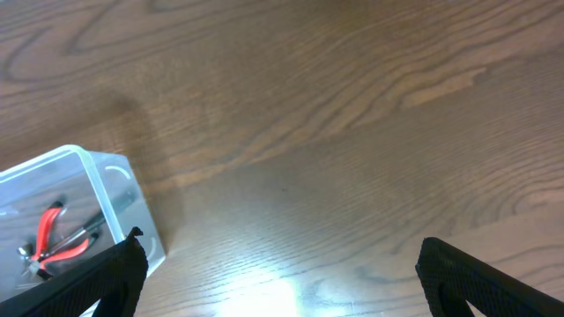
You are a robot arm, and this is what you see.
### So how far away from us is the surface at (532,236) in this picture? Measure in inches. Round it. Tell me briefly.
The distance between the lens and the surface at (532,236) is 15 in.

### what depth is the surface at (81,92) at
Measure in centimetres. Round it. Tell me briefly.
The surface at (81,92) sits 41 cm from the camera.

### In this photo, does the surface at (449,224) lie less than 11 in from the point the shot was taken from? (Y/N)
N.

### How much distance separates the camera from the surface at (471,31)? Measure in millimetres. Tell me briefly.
The surface at (471,31) sits 373 mm from the camera.

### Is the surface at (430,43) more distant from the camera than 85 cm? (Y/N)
N.

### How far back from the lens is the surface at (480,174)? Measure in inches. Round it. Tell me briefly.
The surface at (480,174) has a depth from the camera of 15 in.

